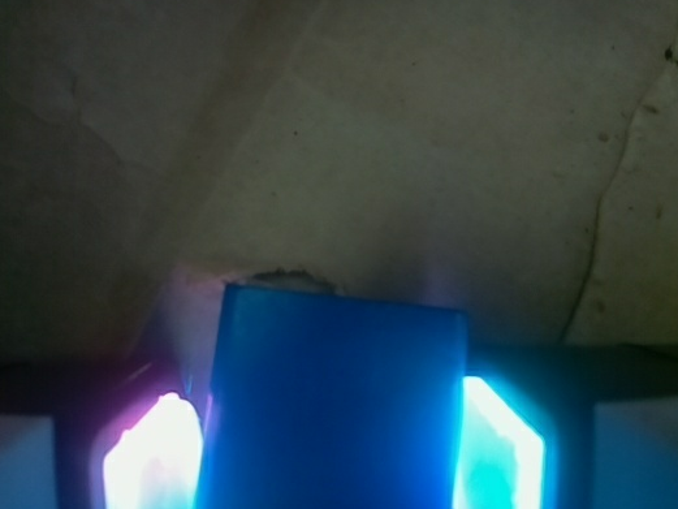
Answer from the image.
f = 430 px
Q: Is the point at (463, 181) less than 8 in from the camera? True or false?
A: True.
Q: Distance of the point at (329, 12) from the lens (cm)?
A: 8.5
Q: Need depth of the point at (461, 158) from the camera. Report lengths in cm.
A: 8.6
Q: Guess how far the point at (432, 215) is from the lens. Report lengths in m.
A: 0.086
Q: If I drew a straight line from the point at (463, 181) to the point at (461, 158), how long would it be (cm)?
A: 0.5
